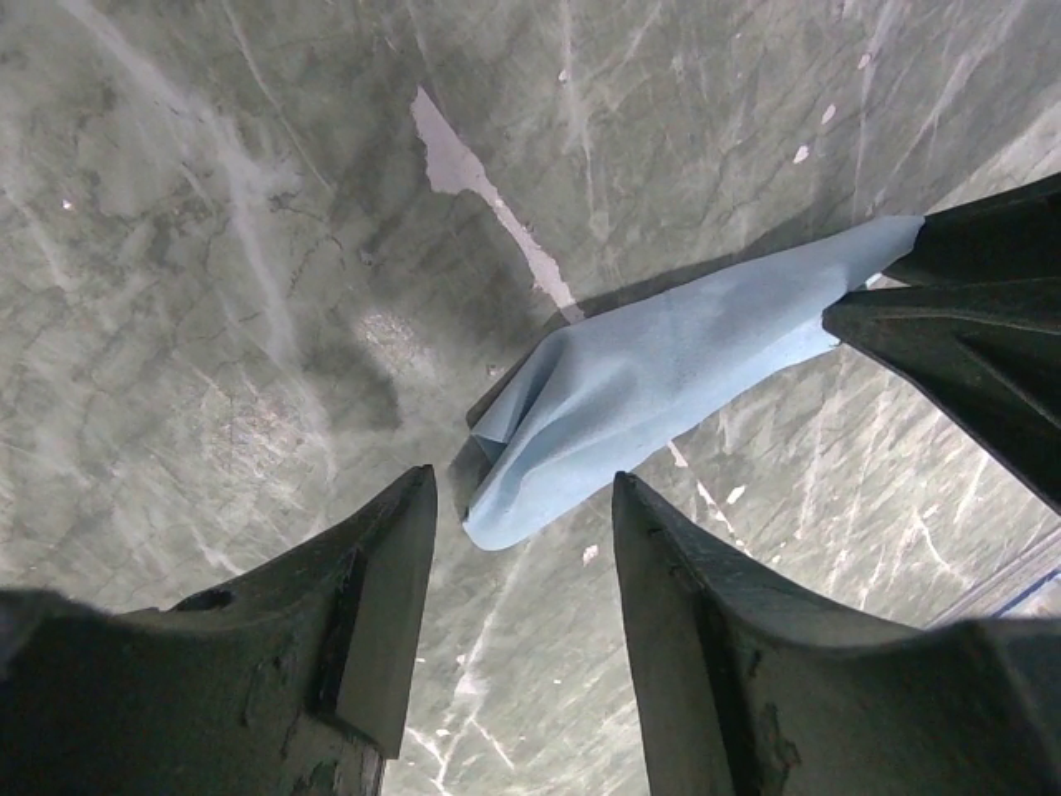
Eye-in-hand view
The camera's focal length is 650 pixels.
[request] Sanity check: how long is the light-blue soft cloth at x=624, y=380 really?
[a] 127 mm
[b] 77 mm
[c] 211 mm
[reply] a
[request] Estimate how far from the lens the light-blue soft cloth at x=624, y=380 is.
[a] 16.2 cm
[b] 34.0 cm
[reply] a
